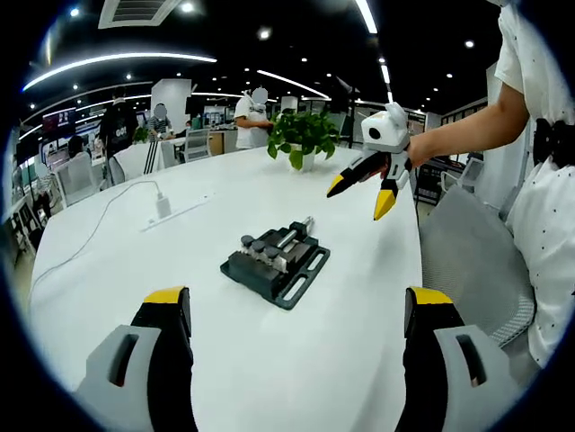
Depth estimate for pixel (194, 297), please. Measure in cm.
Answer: 23.1 cm
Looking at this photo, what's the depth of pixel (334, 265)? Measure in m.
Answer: 0.324 m
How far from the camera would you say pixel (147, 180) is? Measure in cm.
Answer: 71.3 cm
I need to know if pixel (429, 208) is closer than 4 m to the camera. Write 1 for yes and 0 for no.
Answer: 1
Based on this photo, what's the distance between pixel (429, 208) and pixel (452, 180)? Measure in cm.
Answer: 72.5 cm
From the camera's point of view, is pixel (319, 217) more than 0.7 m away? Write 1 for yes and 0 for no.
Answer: 0
